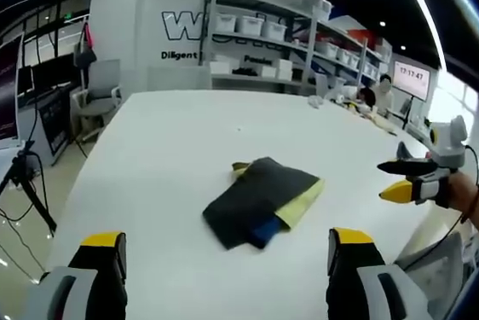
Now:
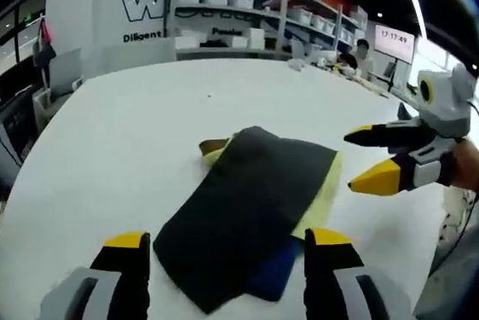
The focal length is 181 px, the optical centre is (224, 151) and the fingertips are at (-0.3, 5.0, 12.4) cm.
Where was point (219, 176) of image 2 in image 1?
[242, 182]
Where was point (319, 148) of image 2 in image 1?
[304, 174]
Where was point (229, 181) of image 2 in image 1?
[247, 185]
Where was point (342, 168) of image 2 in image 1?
[322, 189]
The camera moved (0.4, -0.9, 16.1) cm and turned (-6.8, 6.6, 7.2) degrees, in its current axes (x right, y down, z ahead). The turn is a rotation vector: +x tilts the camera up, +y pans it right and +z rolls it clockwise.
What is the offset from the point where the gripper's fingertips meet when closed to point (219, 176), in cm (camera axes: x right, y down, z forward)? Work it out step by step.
Same point in image 1: (242, 182)
Lens distortion: small
Corrected for the turn = (242, 182) rotated by (6.8, -6.6, -7.2) degrees = (223, 159)
Shift in y = 159 - 176 = -17 px
Pixels from centre = 159 - 151 = 8 px
Depth = (focal length · move down - pixels from centre · move ahead) / shift = (181 · (-0.9) - 8 · 16.1) / (-17) = (-162.9 - 128.8) / (-17) = -291.7 / (-17) = 17.2 cm
Right of the camera = (x - centre x) · depth / focal length = (219 - 224) · 17.2 / 181 = -0.5 cm
Down from the camera = (y - centre y) · depth / focal length = (176 - 151) · 17.2 / 181 = 2.4 cm
Offset = (right, down, depth) - fingertips = (-0.5, 2.4, 17.2) - (-0.3, 5.0, 12.4) = (-0.2, -2.6, 4.8) cm
Between the fingers? no
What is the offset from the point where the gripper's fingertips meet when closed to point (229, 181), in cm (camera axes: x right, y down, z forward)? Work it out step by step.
Same point in image 1: (247, 185)
Lens distortion: small
Corrected for the turn = (247, 185) rotated by (6.8, -6.6, -7.2) degrees = (229, 161)
Shift in y = 161 - 181 = -20 px
Pixels from centre = 161 - 151 = 10 px
Depth = (focal length · move down - pixels from centre · move ahead) / shift = (181 · (-0.9) - 10 · 16.1) / (-20) = (-162.9 - 161) / (-20) = -323.9 / (-20) = 16.2 cm
Right of the camera = (x - centre x) · depth / focal length = (229 - 224) · 16.2 / 181 = 0.4 cm
Down from the camera = (y - centre y) · depth / focal length = (181 - 151) · 16.2 / 181 = 2.7 cm
Offset = (right, down, depth) - fingertips = (0.4, 2.7, 16.2) - (-0.3, 5.0, 12.4) = (0.7, -2.3, 3.8) cm
Between the fingers? no
